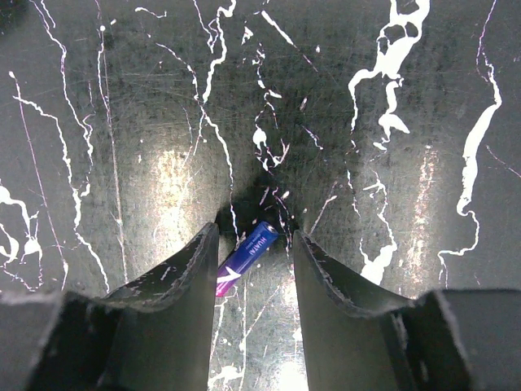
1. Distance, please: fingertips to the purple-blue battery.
4 mm
